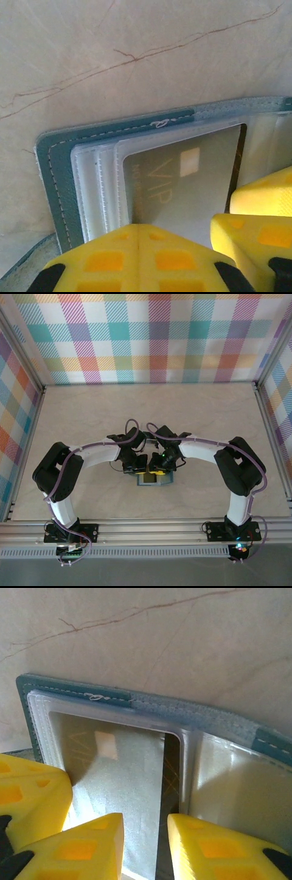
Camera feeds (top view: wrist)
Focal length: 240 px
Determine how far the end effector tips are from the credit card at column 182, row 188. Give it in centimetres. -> 2.6 centimetres
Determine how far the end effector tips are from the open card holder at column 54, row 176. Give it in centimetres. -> 4.0 centimetres
